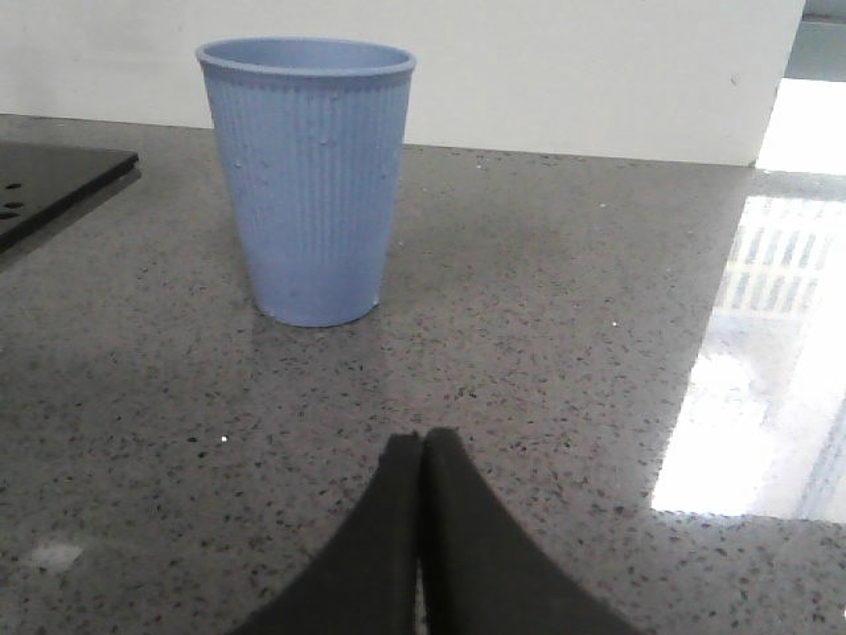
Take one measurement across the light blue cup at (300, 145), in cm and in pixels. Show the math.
True span ≈ 12.3 cm
Edges: (289, 322), (307, 39)
Apparent span = √((307 - 289)² + (322 - 39)²) = 284 px
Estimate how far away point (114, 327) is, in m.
0.271
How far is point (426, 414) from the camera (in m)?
0.232
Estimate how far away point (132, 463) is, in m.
0.203
